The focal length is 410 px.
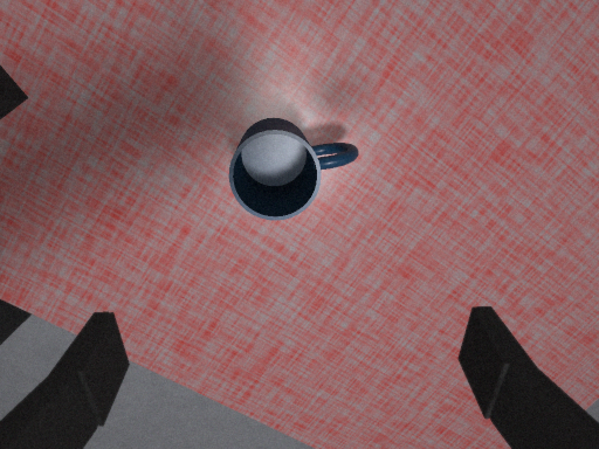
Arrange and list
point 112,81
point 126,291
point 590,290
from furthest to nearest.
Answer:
point 590,290
point 126,291
point 112,81

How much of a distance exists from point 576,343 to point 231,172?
1.531 feet

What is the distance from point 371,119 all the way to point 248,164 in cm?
12.4

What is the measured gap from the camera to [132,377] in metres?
1.461

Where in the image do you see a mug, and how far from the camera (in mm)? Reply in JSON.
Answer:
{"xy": [281, 168], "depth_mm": 394}

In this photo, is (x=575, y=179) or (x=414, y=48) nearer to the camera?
(x=414, y=48)

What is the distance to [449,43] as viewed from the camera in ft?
1.216

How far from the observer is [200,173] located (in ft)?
1.293

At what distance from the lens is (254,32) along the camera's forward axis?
14.03 inches

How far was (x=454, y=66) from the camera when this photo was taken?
0.377 m

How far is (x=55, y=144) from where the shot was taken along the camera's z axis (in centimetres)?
37.6

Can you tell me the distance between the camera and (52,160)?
0.381 m

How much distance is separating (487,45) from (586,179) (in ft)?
0.588

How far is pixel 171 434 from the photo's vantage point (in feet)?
5.113

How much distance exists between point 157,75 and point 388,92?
21.0cm

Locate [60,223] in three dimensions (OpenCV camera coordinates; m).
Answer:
(-0.235, -0.001, 0.401)

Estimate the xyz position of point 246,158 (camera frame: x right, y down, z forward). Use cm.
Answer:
(-5.1, -6.3, 38.8)

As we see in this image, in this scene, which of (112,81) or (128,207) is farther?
(128,207)
